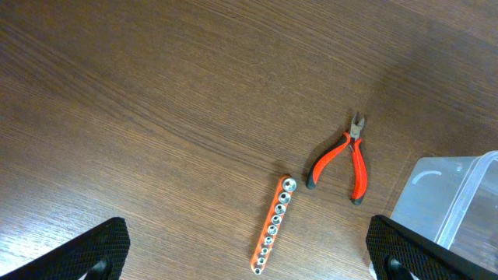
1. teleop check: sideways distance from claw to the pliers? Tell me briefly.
Maybe 125 millimeters right.
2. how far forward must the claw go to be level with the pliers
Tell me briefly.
Approx. 212 millimeters.
